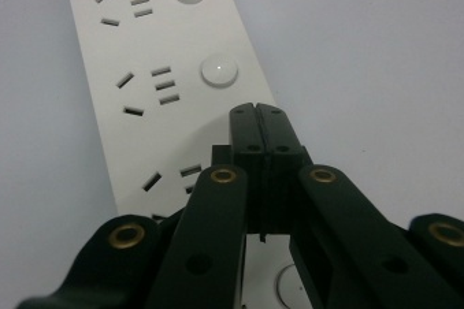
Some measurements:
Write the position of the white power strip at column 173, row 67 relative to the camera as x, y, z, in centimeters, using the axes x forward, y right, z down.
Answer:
(11.9, -2.4, -3.1)
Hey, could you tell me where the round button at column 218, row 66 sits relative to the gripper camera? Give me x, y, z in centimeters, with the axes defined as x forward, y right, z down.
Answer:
(11.9, -0.6, -3.2)
